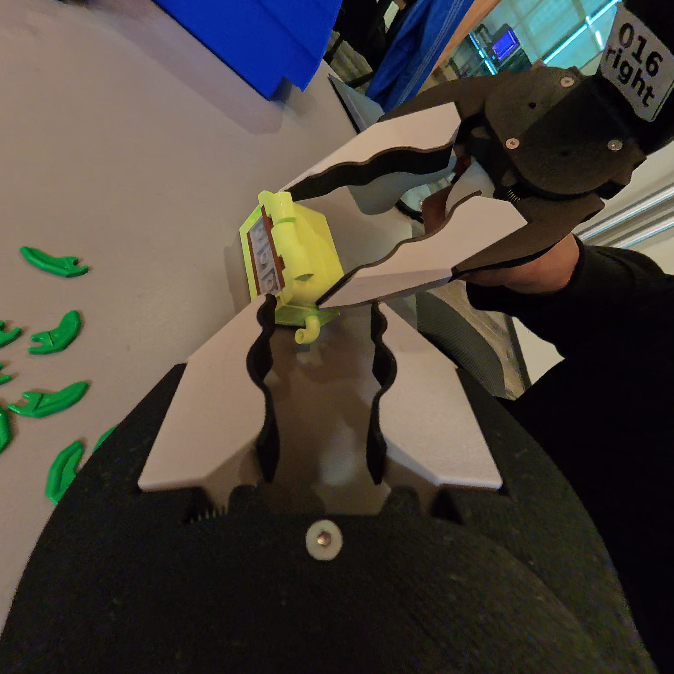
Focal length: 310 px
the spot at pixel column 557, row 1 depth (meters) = 4.018
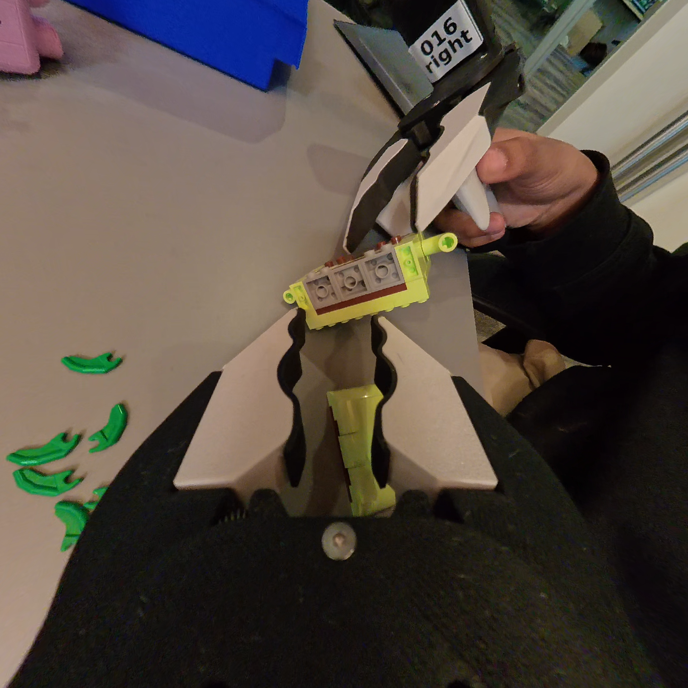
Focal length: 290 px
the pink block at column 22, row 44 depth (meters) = 0.142
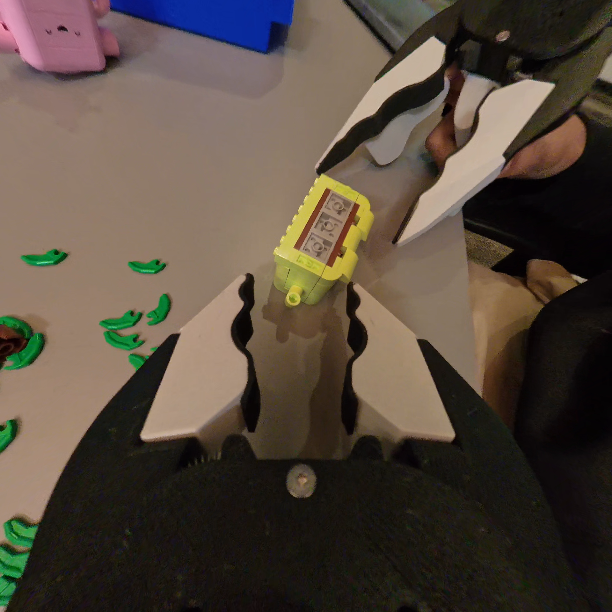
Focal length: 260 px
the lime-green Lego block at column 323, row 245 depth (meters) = 0.138
